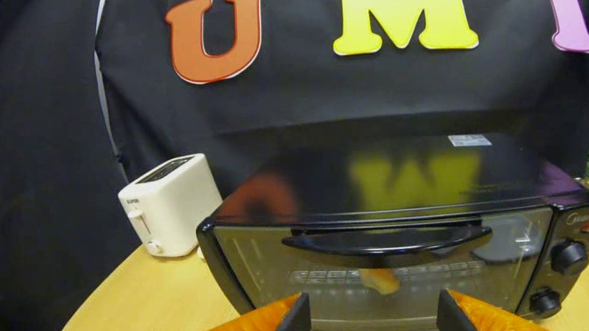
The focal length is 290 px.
(1) How far apart, point to point, are the black electric oven seen at 397,233 and the white toaster seen at 169,203?
Solution: 403mm
(2) How far is the black electric oven seen at 397,233 from me, looking through this camera?
Solution: 150mm
(3) What's the depth of the white toaster seen at 169,203 in this frame?
Solution: 445mm
(4) Depth to the point at 181,162, please.
Solution: 551mm
(5) Which one is closer to the lens, the point at 509,270 or the point at 144,208, in this image?
Solution: The point at 509,270
(6) Estimate, in the real 3D scene, the distance from the point at 181,162 to the point at 466,241.
Solution: 534mm
(7) I need to know if the point at 395,110 is closer than 1000mm to the camera.
Solution: Yep
